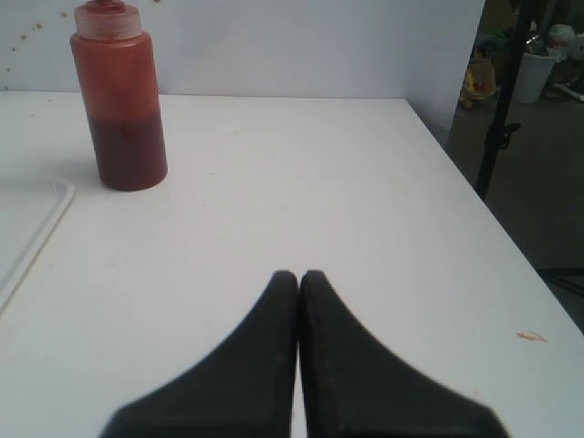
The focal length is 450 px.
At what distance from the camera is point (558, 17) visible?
3.044m

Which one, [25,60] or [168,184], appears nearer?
[168,184]

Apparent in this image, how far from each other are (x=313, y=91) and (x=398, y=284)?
0.426 m

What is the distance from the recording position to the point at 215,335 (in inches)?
12.82

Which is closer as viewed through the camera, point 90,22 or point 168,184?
point 90,22

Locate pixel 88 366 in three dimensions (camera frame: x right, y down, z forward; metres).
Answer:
(-0.134, 0.109, 0.301)

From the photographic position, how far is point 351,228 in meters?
0.441

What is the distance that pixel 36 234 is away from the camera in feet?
1.332

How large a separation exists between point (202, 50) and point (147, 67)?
26.0cm

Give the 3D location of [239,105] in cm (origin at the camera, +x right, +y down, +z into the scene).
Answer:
(-7.8, -14.6, 68.6)

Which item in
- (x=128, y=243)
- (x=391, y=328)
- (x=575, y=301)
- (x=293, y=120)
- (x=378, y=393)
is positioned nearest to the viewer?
(x=378, y=393)

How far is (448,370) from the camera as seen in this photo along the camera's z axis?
312 millimetres

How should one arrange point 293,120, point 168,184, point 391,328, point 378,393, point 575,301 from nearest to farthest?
point 378,393 → point 391,328 → point 168,184 → point 293,120 → point 575,301

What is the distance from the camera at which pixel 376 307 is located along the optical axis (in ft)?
1.172

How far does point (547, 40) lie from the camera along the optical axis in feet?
9.866

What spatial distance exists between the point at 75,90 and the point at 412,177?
1.699ft

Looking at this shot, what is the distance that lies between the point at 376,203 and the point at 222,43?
1.183 ft

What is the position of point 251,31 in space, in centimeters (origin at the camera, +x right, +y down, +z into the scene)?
(-5.8, -24.9, 66.3)

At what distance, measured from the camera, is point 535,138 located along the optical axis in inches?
98.71

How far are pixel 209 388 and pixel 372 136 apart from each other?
577 millimetres

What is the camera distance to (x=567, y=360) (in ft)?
1.067

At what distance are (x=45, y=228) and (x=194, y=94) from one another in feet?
1.196

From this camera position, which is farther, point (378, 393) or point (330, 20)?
point (330, 20)
